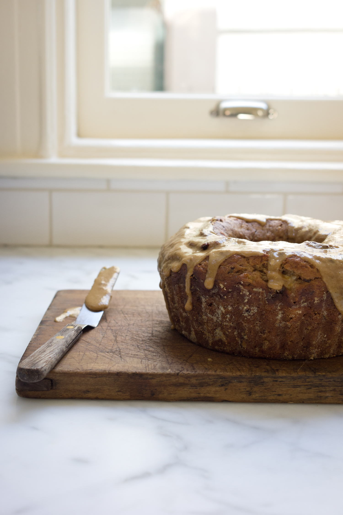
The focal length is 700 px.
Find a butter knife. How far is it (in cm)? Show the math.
Pixel: (71, 330)
Opposite edges: (25, 381), (119, 269)
Apparent size = √((119 − 25)² + (381 − 269)²) = 146 px
Real size ≈ 16.0 cm
Distance from the camera = focal length × real size / apparent size = 700 × 16.0 / 146 = 76.7 cm
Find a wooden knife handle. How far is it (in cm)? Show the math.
Pixel: (48, 354)
Opposite edges: (21, 379), (81, 325)
Apparent size = √((81 − 21)² + (379 − 325)²) = 81 px
Real size ≈ 8.3 cm
Distance from the camera = focal length × real size / apparent size = 700 × 8.3 / 81 = 71.7 cm
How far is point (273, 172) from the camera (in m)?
1.15
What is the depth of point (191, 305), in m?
0.78
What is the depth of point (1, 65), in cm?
115.5
